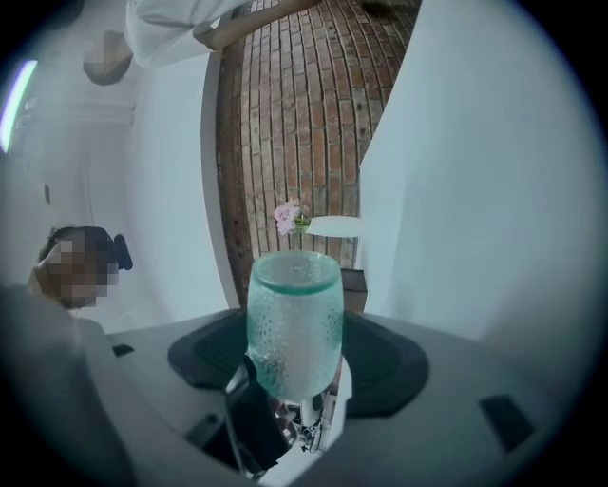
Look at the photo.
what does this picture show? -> it's a fisheye view from a gripper with a teal glass cup in front of it, with a pink flower, brickwork and two people in the background.
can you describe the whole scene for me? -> a gripper is at the bottom of a round fisheye view, with a bumpy teal glass cup by its jaws. behind it are a pink flower in a white vase and a strip of red-brown brick between pale surfaces. two people with blurred faces are on the left side, and they look turned sideways.
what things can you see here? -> glass cup, pink flower, white vase, bricks, gripper, two people
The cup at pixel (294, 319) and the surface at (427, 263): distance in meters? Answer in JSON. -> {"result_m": 0.092}
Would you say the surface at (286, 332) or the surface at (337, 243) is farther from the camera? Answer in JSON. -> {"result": "surface at (337, 243)"}
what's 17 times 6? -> it's 102
